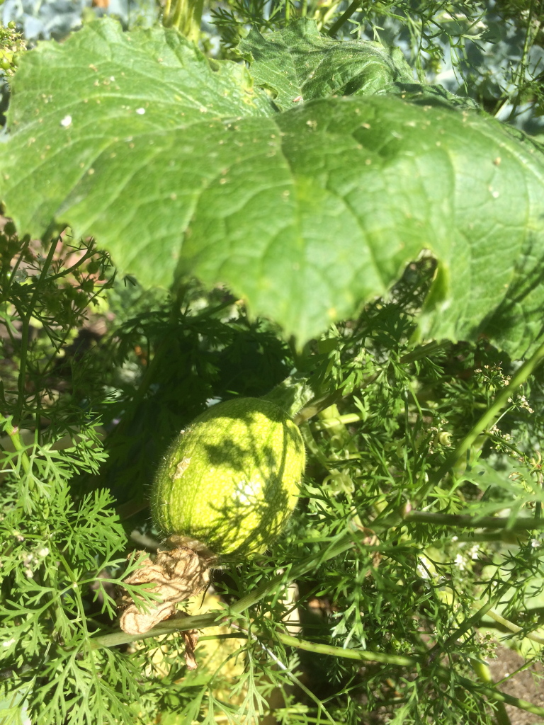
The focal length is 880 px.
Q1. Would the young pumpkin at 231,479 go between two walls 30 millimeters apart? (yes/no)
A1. No.

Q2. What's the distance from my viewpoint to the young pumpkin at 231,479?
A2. About 372 millimeters.

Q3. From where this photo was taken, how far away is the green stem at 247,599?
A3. About 352 millimeters.

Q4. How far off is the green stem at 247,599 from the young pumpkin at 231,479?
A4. About 50 millimeters.

